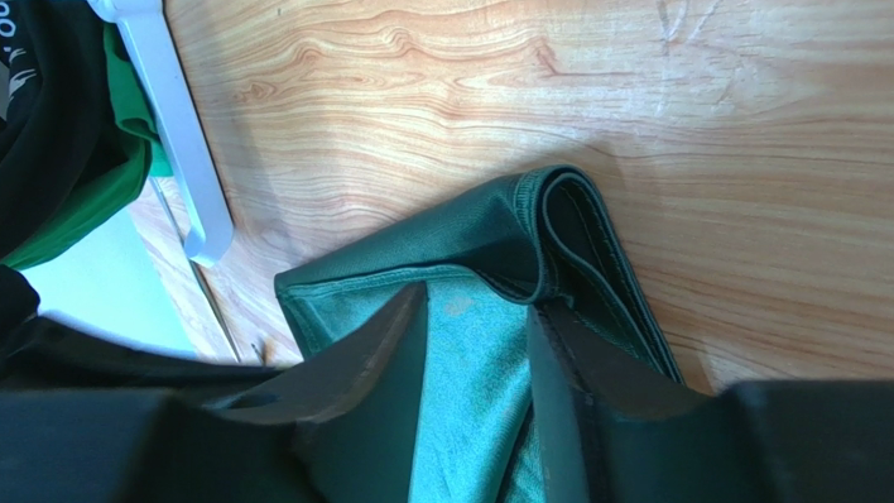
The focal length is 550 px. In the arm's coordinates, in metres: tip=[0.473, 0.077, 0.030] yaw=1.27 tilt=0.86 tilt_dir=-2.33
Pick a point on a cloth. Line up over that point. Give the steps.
Cloth: pixel (514, 247)
Going straight down, the gripper lands at: (498, 279)
Error right in the picture ≈ 0.005 m
Error up in the picture ≈ 0.013 m
Picture right, in the arm's axes = (cos(yaw), sin(yaw)) = (cos(1.27), sin(1.27)) = (0.296, 0.955)
Picture up, in the arm's axes = (-sin(yaw), cos(yaw)) = (-0.955, 0.296)
Move = error right × picture right + error up × picture up = 0.005 × (0.296, 0.955) + 0.013 × (-0.955, 0.296) = (-0.011, 0.009) m
Goal = tip + move = (0.473, 0.077) + (-0.011, 0.009) = (0.462, 0.086) m
Length of the move = √((-0.011)² + 0.009²) = 0.014 m
Already lined up (within 0.02 m)? 0.014 < 0.02, so yes
